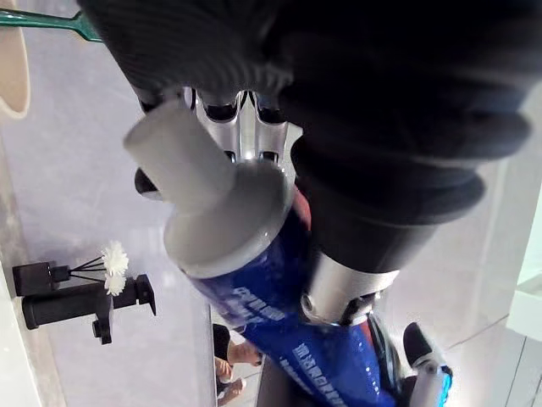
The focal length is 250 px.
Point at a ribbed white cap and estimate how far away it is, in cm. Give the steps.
Position in the image: (170, 144)
Edge pixels: (152, 182), (210, 136)
Size in the image = √((210 - 152)² + (182 - 136)²) = 74 px
Actual size ≈ 2.4 cm
Distance from the camera = focal length × actual size / size in the image = 250 × 2.4 / 74 = 8.1 cm
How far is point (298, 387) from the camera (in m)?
0.14
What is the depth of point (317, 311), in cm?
9.6
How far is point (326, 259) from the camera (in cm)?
7.8
